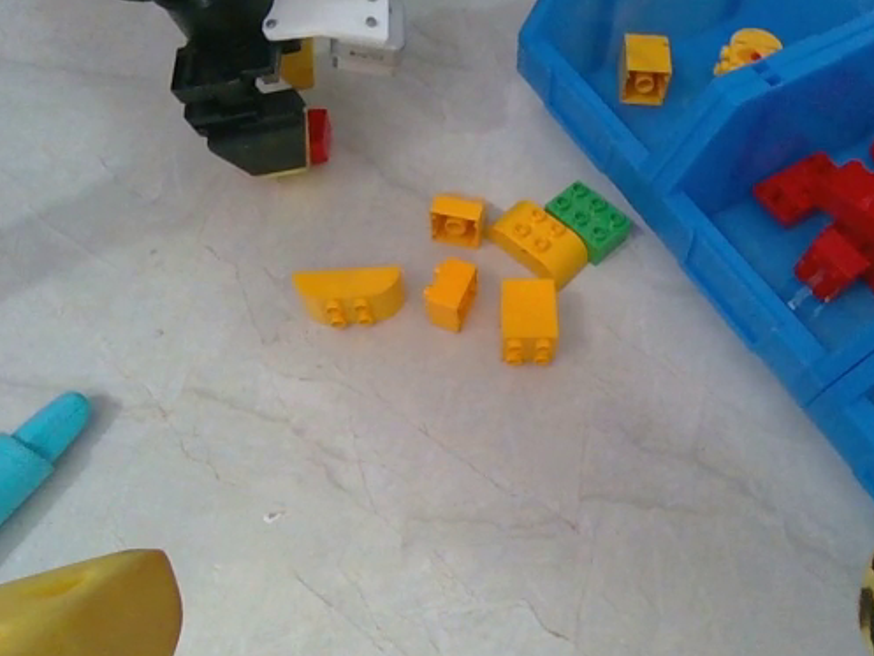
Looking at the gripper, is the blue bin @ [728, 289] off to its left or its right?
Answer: Right
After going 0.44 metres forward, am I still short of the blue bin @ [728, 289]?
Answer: No
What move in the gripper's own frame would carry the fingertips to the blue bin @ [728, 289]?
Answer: Right by 0.122 metres, down by 0.083 metres and forward by 0.295 metres
